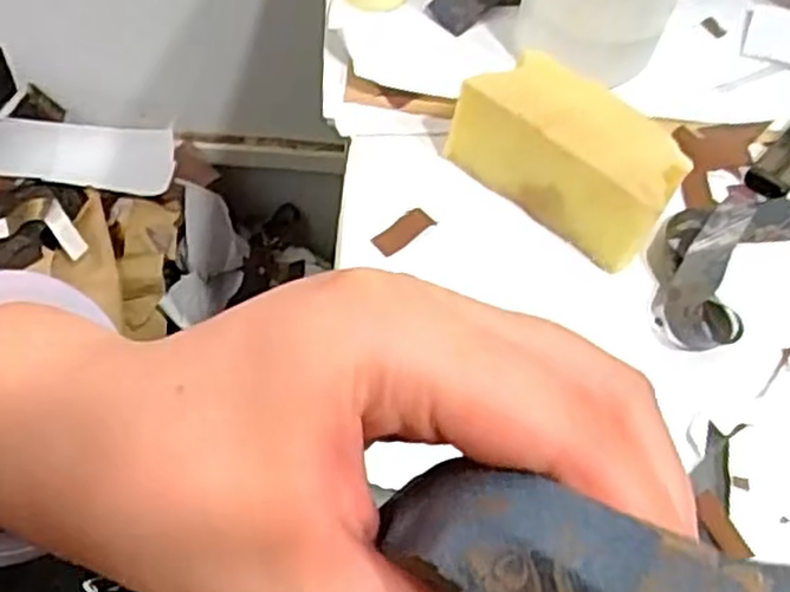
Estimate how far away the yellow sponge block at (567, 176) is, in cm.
39.8
